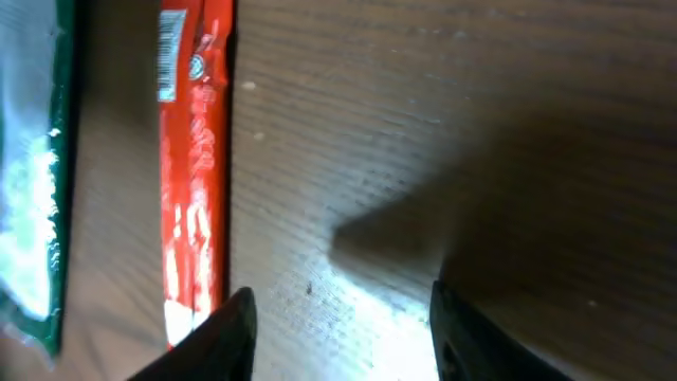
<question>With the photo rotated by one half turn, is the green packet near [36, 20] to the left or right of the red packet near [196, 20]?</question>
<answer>right</answer>
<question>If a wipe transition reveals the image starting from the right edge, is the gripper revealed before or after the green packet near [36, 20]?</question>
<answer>before</answer>
